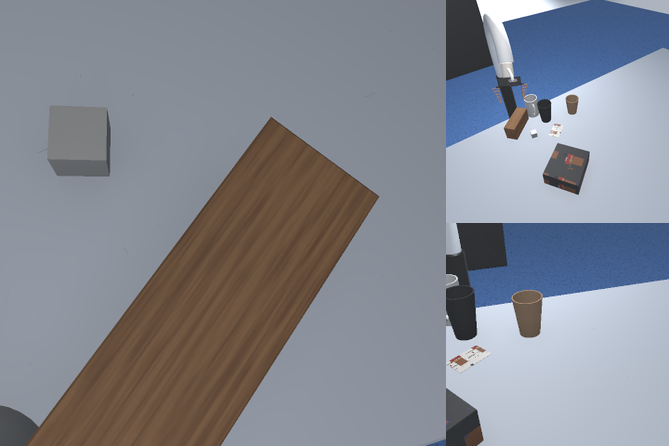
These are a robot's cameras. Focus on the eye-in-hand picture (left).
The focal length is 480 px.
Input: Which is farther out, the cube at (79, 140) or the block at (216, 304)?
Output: the cube
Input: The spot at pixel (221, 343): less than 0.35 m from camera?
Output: yes
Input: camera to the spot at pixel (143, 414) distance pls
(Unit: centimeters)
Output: 17 cm
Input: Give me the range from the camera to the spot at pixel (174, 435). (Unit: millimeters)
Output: 171 mm
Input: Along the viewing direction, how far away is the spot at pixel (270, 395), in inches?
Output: 10 in
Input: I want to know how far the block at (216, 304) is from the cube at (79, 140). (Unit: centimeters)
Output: 11 cm
